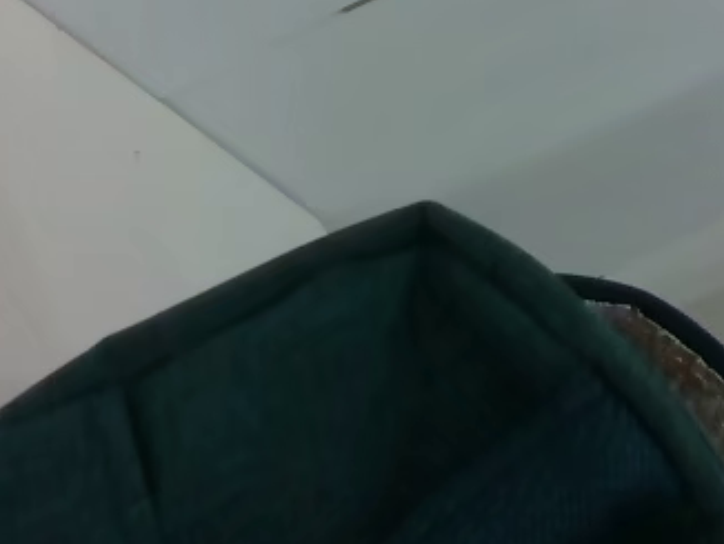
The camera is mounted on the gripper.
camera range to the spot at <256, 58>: 65.6 cm
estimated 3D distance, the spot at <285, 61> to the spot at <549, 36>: 16.8 cm
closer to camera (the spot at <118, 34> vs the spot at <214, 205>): the spot at <118, 34>
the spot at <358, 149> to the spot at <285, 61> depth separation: 14.1 cm
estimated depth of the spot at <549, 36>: 75.1 cm
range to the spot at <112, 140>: 58.4 cm
